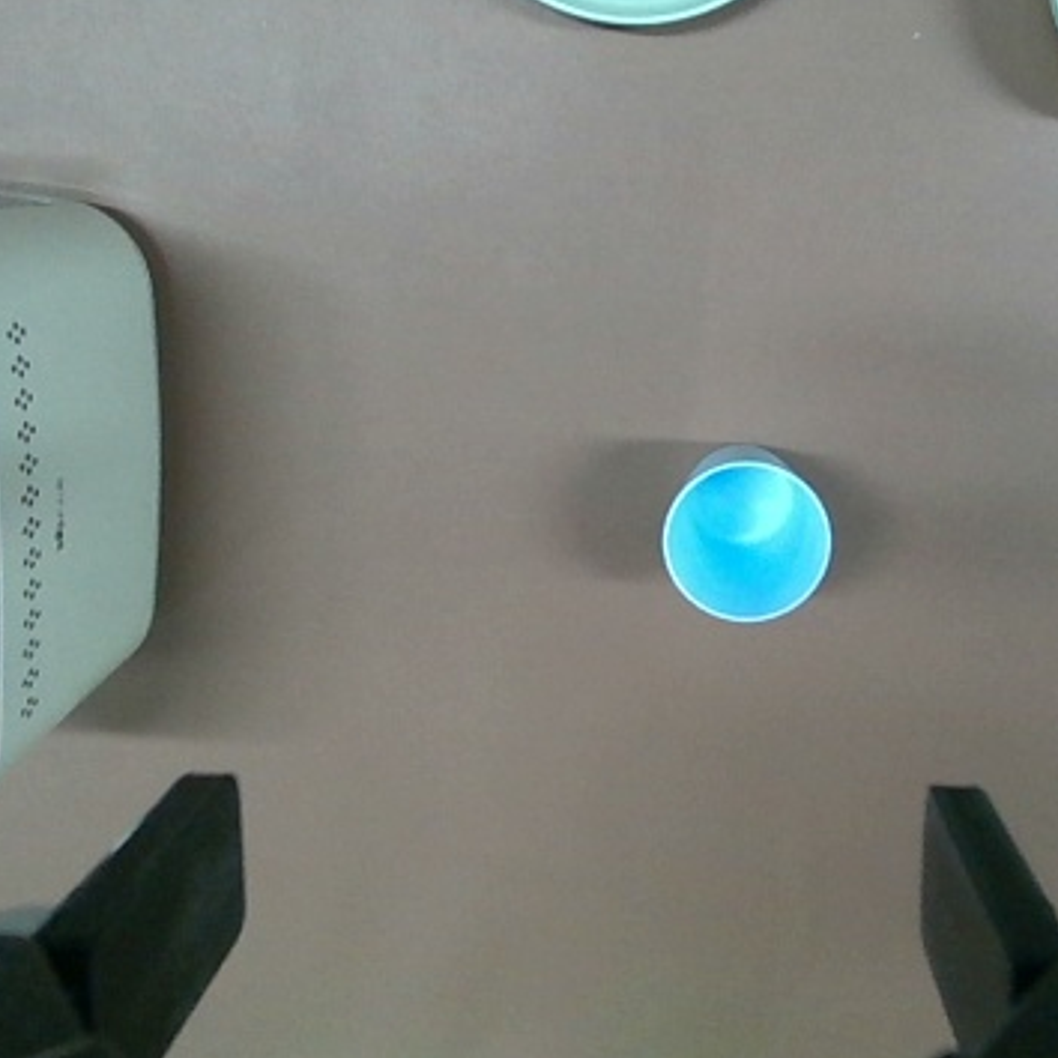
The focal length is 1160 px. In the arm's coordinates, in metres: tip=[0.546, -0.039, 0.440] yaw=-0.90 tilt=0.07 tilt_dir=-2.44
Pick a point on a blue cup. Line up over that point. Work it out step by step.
Blue cup: at (745, 533)
Going straight down, the gripper lands at: (636, 394)
Error right in the picture ≈ 0.054 m
Error up in the picture ≈ -0.071 m
Picture right, in the arm's axes = (cos(yaw), sin(yaw)) = (cos(-0.90), sin(-0.90)) = (0.622, -0.783)
Picture up, in the arm's axes = (-sin(yaw), cos(yaw)) = (0.783, 0.622)
Move = error right × picture right + error up × picture up = 0.054 × (0.622, -0.783) + (-0.071) × (0.783, 0.622) = (-0.022, -0.086) m
Goal = tip + move = (0.546, -0.039) + (-0.022, -0.086) = (0.524, -0.125) m
Length of the move = √((-0.022)² + (-0.086)²) = 0.089 m
Lined up to begin with (within 0.02 m)? 0.089 ≥ 0.02, so no
